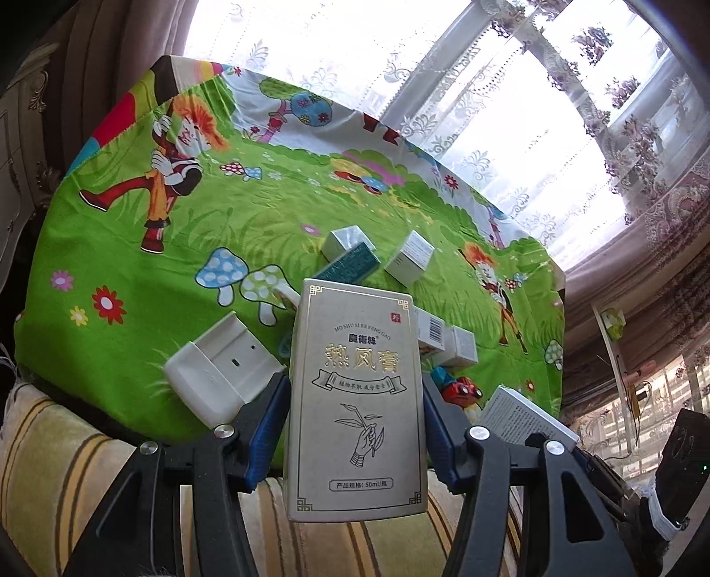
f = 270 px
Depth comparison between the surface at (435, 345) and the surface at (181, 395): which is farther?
the surface at (435, 345)
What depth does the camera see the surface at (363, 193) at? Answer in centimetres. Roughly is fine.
about 44 centimetres
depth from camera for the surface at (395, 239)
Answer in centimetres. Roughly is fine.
about 41 centimetres
